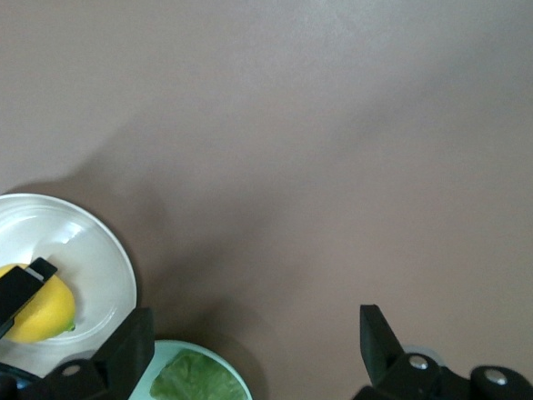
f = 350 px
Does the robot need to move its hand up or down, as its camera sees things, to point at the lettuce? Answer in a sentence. In the camera picture, the jaws need to travel toward the lettuce by going down.
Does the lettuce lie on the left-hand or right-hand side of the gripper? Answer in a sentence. Relative to the gripper, the lettuce is on the left.
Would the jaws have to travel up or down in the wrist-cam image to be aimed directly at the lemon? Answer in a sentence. Seen from the hand camera, aiming at the lemon calls for a shift down.
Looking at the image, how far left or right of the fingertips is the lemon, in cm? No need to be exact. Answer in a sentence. The left/right gap between the gripper fingers and the lemon measures 19 cm left.
